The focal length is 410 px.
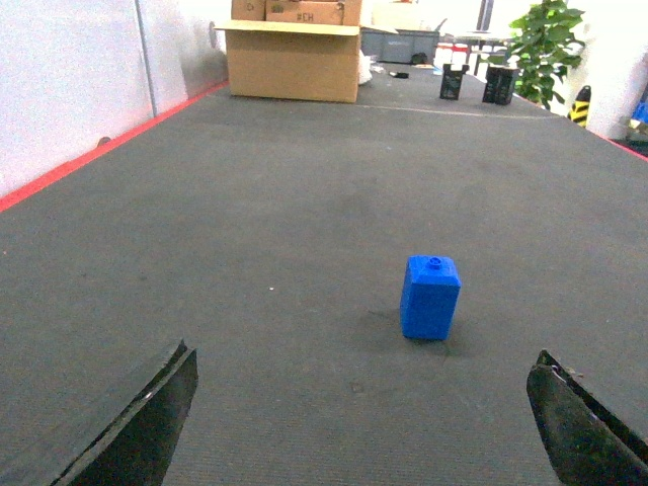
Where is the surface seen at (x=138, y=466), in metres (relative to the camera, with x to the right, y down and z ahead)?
(-0.034, 0.037, 0.070)

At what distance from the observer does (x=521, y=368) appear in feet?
1.229

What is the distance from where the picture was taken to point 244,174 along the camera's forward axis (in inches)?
30.65

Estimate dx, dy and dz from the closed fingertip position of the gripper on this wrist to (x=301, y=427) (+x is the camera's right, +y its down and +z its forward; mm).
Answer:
(-33, 112, 213)

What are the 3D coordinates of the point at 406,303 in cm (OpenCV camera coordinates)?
(7.1, 4.8, 39.3)

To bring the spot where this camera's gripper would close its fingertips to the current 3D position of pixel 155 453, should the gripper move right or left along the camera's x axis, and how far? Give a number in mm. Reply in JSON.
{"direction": "left", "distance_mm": 42}

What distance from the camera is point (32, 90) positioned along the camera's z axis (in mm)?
712

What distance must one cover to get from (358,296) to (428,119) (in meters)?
0.971

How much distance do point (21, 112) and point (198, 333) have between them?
586 mm

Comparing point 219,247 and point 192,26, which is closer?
point 219,247

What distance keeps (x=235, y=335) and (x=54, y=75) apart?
2.288ft

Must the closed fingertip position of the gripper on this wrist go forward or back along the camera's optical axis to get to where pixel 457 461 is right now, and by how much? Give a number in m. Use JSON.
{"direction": "forward", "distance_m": 0.195}

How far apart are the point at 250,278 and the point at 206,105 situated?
1.002m

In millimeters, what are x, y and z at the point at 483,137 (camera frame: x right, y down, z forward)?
(410, -316, 1108)

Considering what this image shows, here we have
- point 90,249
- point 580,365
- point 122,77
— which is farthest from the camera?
point 122,77

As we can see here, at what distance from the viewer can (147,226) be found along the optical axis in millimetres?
586

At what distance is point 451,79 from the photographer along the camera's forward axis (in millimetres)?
1560

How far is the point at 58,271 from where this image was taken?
480 millimetres

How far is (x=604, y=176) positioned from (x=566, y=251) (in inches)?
16.89

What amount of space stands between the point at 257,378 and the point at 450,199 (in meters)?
0.499

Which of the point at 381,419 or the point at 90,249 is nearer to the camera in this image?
the point at 381,419

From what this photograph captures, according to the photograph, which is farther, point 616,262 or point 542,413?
point 616,262

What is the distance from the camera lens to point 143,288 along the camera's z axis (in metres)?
0.458

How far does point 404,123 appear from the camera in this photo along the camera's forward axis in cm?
121.0

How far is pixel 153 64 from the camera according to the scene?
1.116 metres

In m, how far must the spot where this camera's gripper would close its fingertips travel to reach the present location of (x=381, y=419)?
0.249

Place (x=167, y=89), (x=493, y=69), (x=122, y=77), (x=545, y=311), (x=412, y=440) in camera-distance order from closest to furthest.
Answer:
1. (x=412, y=440)
2. (x=545, y=311)
3. (x=122, y=77)
4. (x=167, y=89)
5. (x=493, y=69)
